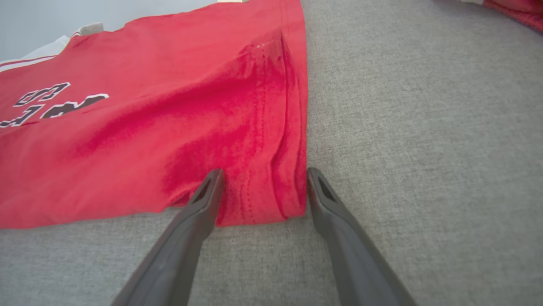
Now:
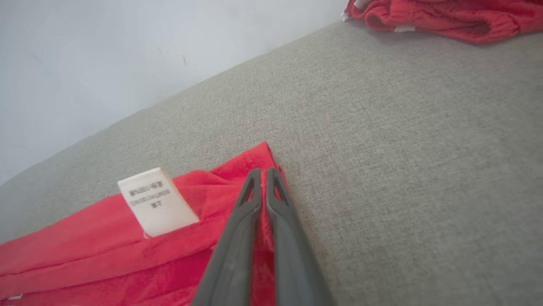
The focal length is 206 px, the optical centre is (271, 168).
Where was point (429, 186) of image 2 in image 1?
[494, 206]
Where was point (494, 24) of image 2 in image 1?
out of view
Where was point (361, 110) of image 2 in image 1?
[416, 91]
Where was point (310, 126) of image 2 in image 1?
[350, 100]
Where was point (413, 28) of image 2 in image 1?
[481, 1]
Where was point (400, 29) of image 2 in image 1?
[465, 0]
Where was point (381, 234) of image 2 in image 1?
[434, 257]
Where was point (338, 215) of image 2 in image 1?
[382, 224]
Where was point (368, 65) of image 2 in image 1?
[425, 33]
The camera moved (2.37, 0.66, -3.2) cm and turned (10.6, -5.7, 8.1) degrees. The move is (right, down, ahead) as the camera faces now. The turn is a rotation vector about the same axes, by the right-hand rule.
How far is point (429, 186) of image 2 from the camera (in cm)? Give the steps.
Match in image 1: (494, 206)
Lens distortion: too large to triangulate
Depth ≈ 10.0 cm
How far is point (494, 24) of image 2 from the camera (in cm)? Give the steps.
Match in image 1: out of view, so can't triangulate
Depth ≈ 12.8 cm
